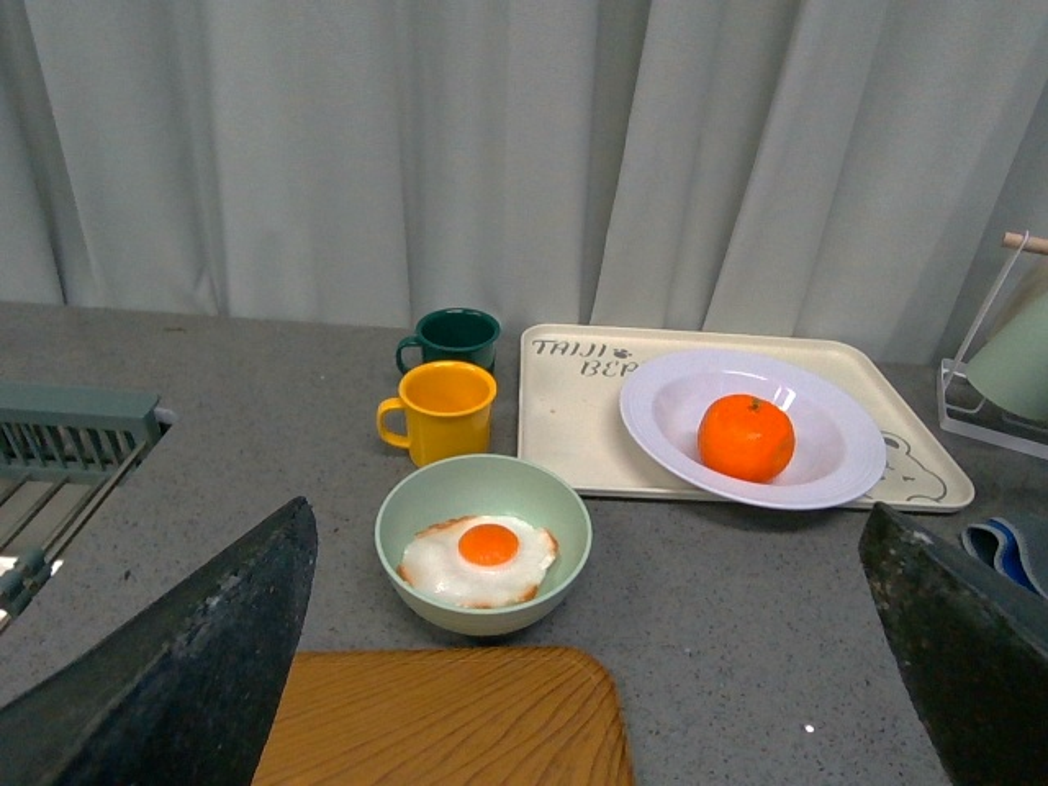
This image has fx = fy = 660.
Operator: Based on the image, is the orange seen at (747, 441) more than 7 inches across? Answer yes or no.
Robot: No
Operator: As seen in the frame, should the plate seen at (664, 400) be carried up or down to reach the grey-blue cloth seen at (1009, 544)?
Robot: down
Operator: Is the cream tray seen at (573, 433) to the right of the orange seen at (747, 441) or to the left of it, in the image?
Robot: left
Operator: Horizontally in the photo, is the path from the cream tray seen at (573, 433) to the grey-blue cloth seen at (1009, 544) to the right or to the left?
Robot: right
